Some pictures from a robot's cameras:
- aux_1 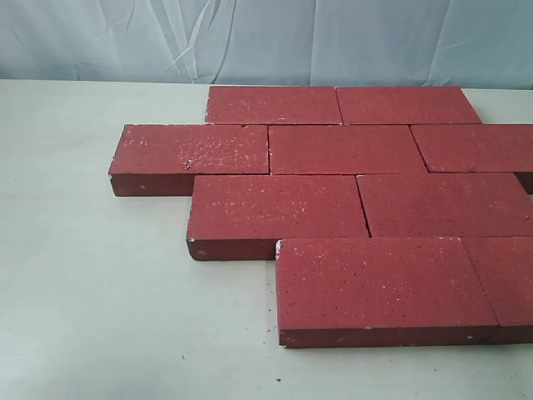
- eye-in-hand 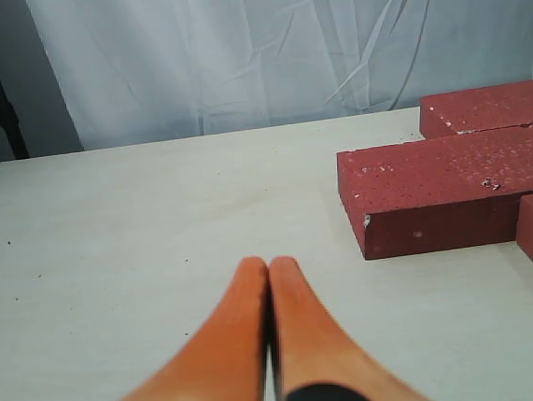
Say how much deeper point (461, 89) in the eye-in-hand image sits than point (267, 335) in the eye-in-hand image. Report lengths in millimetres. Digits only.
620

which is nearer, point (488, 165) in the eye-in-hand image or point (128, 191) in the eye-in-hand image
point (488, 165) in the eye-in-hand image

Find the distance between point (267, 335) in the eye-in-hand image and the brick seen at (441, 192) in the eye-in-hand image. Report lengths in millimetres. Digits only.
338

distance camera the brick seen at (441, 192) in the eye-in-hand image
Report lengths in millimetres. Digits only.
401

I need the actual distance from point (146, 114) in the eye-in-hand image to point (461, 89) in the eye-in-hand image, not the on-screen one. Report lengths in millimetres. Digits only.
499

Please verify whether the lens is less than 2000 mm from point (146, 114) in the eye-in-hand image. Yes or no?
Yes.

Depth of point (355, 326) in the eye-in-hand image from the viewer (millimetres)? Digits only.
353

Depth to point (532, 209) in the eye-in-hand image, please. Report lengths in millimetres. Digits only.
372

